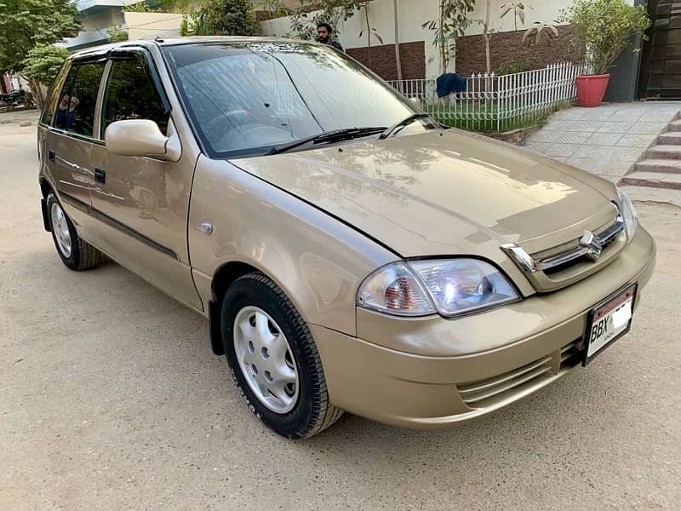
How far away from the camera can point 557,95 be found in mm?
8836

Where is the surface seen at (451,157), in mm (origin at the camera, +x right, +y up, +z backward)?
(531, 470, -2656)

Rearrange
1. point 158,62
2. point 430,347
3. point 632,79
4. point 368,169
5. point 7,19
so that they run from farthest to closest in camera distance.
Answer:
point 7,19, point 632,79, point 158,62, point 368,169, point 430,347

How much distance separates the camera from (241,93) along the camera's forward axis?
2818 millimetres

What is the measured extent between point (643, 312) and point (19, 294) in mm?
4320

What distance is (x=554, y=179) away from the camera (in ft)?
8.37

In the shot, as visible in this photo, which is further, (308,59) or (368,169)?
(308,59)

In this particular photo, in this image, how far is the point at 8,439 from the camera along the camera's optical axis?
8.13ft

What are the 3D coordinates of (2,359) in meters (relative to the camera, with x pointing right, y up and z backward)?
(-1.94, -0.60, -3.20)

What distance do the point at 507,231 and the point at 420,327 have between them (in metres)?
0.52

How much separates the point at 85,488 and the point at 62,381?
932 mm

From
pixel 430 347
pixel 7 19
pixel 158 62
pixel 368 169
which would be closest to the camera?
pixel 430 347

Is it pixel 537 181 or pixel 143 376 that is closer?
pixel 537 181

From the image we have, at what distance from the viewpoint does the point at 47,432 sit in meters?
2.52

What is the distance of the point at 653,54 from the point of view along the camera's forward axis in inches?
364

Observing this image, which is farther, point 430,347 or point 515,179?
point 515,179

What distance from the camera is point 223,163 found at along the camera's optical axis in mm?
2441

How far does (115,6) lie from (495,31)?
26.2 metres

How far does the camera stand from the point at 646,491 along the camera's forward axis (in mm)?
2029

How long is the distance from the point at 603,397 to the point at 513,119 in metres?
6.25

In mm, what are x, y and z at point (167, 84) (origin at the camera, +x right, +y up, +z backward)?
(-861, 849, -2762)

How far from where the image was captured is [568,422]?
244cm

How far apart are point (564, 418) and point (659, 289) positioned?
1701 mm
